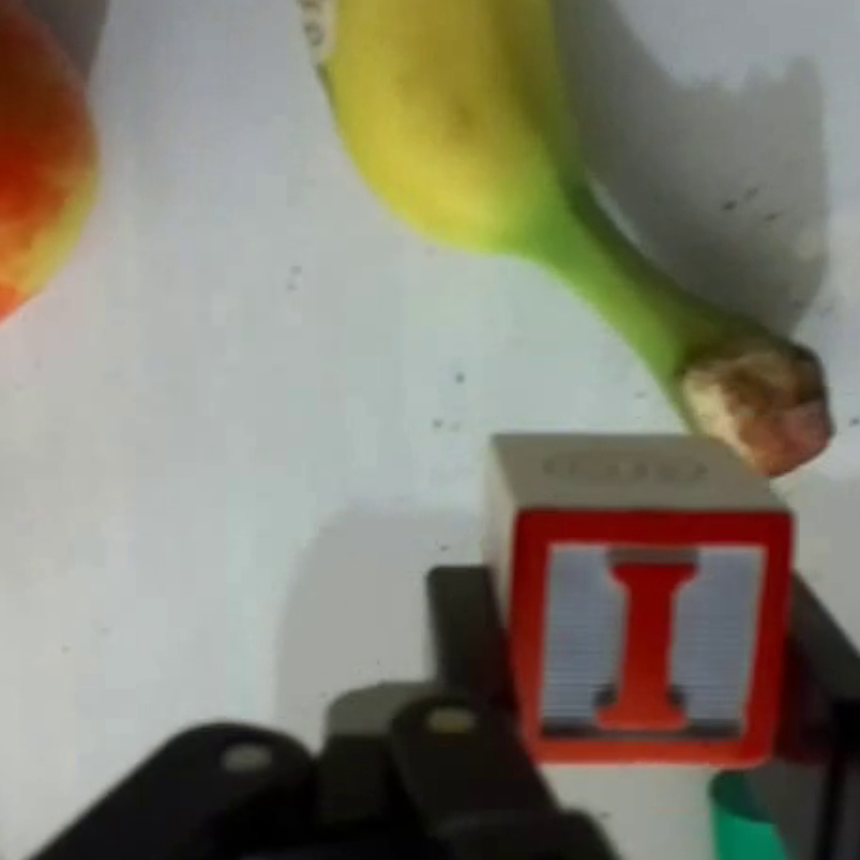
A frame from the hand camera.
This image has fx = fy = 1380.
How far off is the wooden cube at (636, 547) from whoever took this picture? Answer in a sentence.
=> The distance from the camera to the wooden cube at (636, 547) is 14.4 cm.
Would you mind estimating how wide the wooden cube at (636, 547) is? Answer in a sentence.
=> The wooden cube at (636, 547) is approximately 3.2 cm in width.
